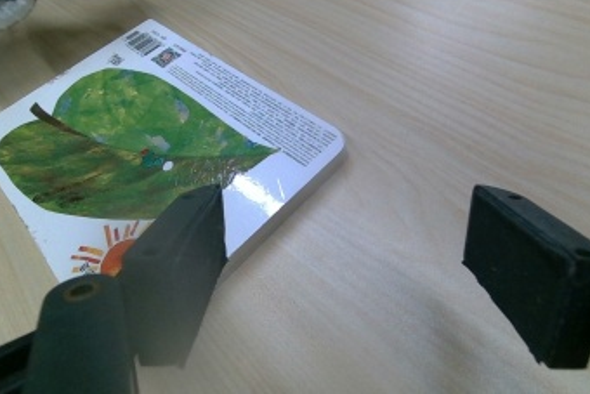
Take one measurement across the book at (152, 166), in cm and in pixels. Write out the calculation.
True span: about 12.7 cm
Edges: (35, 241), (271, 92)
Span in pixels = sqrt((271 - 35)^2 + (241 - 92)^2) = 279 px
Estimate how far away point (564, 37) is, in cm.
20.0
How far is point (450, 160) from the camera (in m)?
0.167
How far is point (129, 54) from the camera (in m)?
0.231
